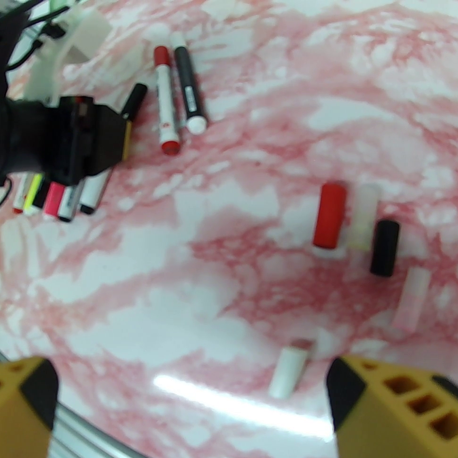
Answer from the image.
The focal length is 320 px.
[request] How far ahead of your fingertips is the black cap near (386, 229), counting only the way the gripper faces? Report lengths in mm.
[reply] 78 mm
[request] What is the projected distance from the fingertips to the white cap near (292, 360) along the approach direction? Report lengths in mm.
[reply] 54 mm
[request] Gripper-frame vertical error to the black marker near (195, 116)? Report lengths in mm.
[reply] Up 52 mm
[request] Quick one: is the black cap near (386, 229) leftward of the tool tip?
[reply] No
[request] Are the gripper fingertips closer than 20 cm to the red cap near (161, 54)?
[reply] No
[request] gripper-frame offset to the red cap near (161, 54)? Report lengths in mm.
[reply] Left 35 mm, up 112 mm, forward 287 mm
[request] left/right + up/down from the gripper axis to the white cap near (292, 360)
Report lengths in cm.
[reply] Right 5.6 cm, down 6.0 cm
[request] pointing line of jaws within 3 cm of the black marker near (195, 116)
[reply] No
